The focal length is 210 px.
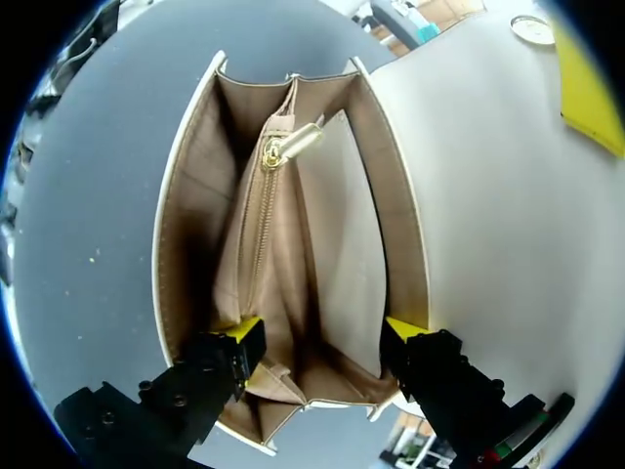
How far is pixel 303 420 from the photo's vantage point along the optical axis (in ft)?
0.644

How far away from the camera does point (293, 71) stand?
0.196 meters

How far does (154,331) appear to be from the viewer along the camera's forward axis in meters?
0.117

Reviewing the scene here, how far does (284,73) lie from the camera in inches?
7.45

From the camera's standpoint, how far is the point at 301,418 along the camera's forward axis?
0.196m

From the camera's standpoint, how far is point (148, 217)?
0.120 metres

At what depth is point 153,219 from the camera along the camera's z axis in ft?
0.402

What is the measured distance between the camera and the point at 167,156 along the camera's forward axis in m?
0.126

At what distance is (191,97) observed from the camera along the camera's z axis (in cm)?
13.1
